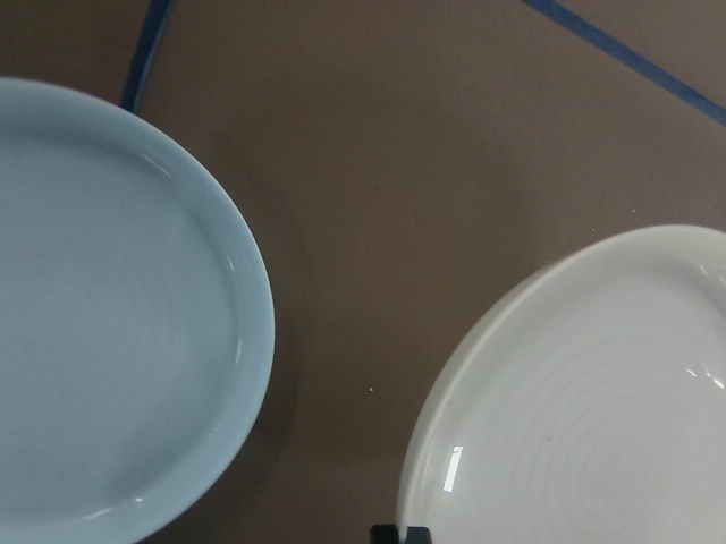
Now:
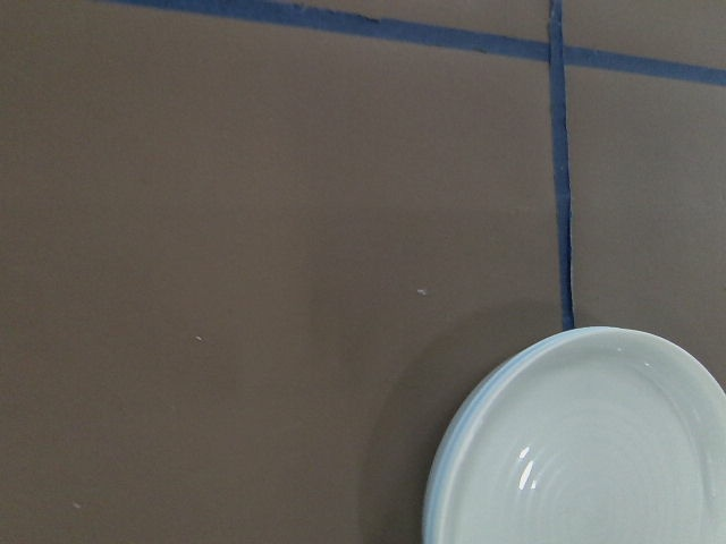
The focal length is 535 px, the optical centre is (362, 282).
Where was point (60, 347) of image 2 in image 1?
out of view
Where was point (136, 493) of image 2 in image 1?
out of view
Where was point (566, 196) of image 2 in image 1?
out of view
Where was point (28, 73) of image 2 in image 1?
out of view
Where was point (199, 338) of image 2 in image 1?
out of view
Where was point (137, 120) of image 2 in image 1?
out of view
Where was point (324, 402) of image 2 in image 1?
out of view
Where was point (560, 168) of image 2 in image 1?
out of view
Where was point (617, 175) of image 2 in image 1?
out of view
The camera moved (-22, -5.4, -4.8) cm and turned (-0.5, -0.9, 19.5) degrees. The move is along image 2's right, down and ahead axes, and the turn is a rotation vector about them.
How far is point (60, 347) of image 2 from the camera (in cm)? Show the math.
In image 1: out of view, so can't triangulate
Depth by eye ≈ 19.7 cm
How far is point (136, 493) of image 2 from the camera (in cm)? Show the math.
In image 1: out of view, so can't triangulate
Depth by eye ≈ 20.4 cm
